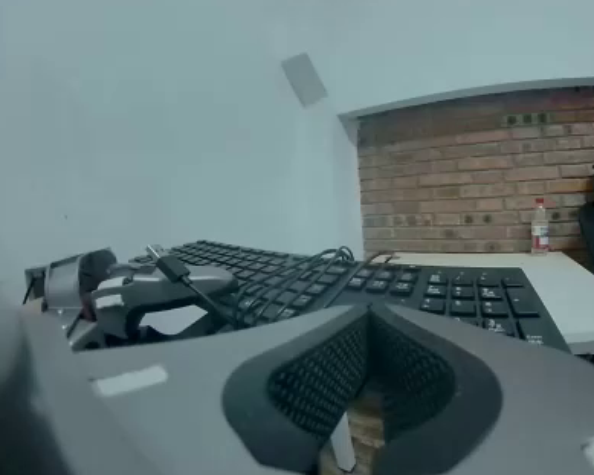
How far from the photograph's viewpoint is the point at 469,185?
2.468 feet

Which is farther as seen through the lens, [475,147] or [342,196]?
[342,196]

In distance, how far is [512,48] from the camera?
42.7 centimetres

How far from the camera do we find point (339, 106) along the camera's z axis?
988 mm

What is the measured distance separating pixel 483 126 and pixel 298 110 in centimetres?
81.4

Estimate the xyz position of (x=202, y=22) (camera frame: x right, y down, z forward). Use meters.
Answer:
(-0.411, -0.739, 0.648)

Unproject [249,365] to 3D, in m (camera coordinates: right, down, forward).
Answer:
(-0.016, 0.040, 0.072)

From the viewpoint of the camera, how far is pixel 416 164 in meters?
0.902

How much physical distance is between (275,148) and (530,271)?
1.028 metres

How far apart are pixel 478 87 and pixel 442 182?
1.417 feet

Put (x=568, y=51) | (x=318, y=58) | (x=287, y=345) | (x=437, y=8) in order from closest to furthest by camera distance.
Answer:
(x=287, y=345)
(x=568, y=51)
(x=437, y=8)
(x=318, y=58)

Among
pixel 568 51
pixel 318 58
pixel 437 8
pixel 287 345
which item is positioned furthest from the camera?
pixel 318 58

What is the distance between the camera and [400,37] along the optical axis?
0.719 meters

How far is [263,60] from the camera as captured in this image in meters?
0.815

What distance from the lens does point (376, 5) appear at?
0.760m

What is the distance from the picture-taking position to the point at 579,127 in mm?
378

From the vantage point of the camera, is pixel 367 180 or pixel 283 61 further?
pixel 367 180

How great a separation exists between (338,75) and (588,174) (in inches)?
48.41

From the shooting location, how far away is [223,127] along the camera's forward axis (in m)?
0.761

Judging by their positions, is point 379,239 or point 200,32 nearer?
point 200,32

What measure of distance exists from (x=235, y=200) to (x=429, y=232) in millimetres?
804

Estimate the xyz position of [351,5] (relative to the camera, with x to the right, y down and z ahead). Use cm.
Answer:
(19.4, -123.0, 84.9)

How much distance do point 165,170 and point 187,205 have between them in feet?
0.392
